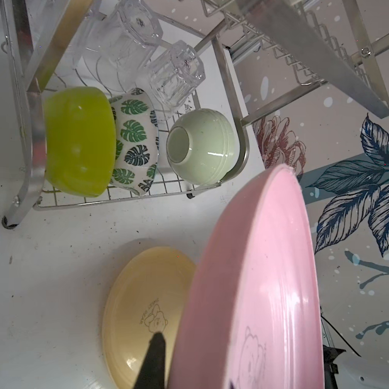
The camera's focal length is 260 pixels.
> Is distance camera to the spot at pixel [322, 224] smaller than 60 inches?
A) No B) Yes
B)
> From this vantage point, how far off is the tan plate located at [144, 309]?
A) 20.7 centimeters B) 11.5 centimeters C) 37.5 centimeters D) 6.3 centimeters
C)
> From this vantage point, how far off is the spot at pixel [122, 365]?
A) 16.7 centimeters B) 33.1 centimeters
B)
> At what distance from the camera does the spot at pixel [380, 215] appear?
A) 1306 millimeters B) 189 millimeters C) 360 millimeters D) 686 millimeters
D)
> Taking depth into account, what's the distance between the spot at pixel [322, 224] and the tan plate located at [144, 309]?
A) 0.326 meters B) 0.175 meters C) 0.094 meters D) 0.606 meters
D)
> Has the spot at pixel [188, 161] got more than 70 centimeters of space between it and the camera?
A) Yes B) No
B)
